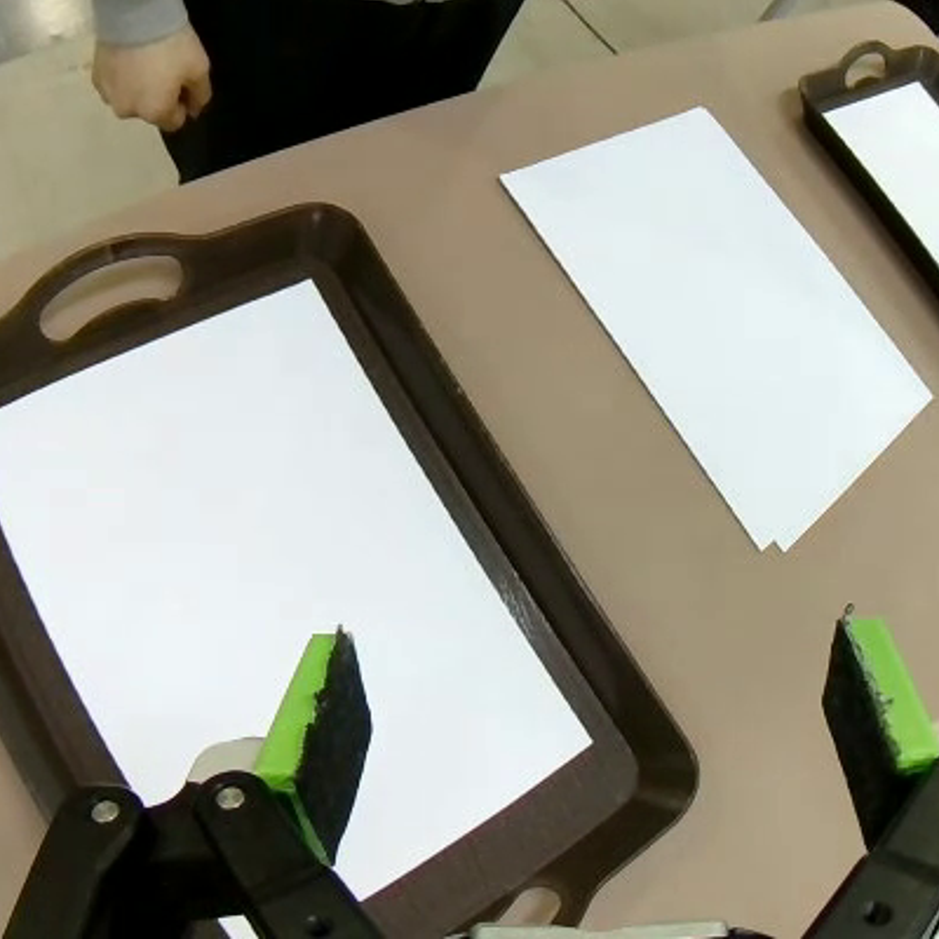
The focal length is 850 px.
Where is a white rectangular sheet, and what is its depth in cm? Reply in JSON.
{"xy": [740, 327], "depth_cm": 57.7}
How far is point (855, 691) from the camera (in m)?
0.117
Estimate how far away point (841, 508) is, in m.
0.548
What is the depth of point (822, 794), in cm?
45.4
